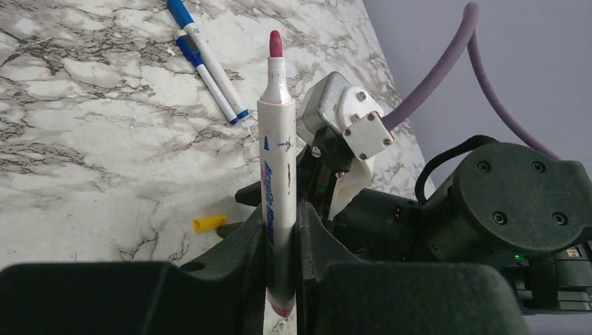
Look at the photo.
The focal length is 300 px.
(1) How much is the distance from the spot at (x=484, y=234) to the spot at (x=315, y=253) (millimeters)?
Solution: Estimated: 99 mm.
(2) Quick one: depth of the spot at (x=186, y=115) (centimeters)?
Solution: It's roughly 30 cm from the lens.
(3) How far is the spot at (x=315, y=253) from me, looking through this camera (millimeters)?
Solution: Roughly 83 mm from the viewpoint.
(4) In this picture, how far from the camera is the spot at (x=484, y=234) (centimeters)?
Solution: About 14 cm.
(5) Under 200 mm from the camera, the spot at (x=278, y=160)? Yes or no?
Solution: yes
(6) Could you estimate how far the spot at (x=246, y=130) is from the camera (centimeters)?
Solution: Somewhere near 35 cm.
